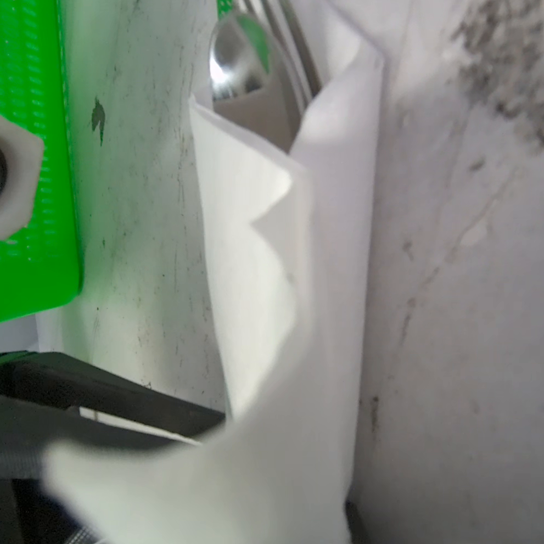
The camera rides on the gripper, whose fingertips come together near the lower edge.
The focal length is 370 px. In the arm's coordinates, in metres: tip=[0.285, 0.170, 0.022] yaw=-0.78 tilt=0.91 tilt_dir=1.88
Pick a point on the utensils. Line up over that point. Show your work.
Utensils: at (238, 56)
Spot straight below the gripper: (335, 509)
Gap right in the picture ~ -0.015 m
Gap up in the picture ~ 0.108 m
Picture right, in the arm's axes = (cos(yaw), sin(yaw)) = (cos(-0.78), sin(-0.78)) = (0.711, -0.703)
Picture up, in the arm's axes = (-sin(yaw), cos(yaw)) = (0.703, 0.711)
Move = gap right * picture right + gap up * picture up = -0.015 * (0.711, -0.703) + 0.108 * (0.703, 0.711) = (0.065, 0.087) m
Target = tip + move = (0.285, 0.170) + (0.065, 0.087) = (0.350, 0.257) m
Length of the move = sqrt(0.065**2 + 0.087**2) = 0.109 m
Lined up before moving (within 0.02 m)? 0.109 >= 0.02, so no
